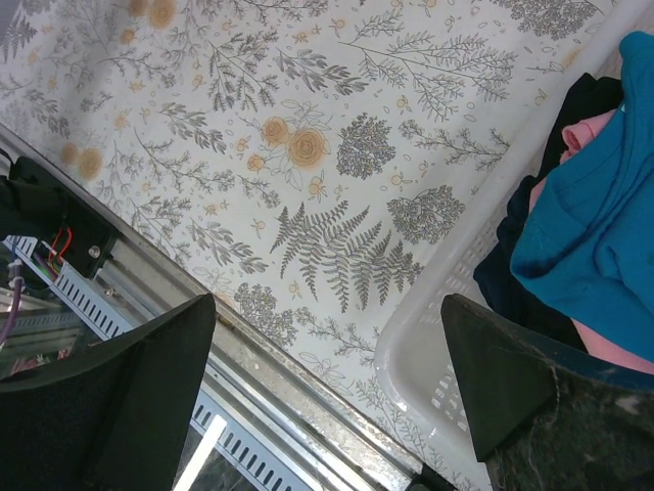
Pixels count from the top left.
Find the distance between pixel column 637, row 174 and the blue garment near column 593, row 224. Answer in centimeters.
3
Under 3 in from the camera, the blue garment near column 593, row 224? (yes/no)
No
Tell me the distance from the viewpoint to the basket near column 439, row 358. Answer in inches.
12
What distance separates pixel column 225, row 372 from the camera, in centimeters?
42
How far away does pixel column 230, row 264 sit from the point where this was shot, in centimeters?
42
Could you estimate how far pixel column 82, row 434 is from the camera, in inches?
3
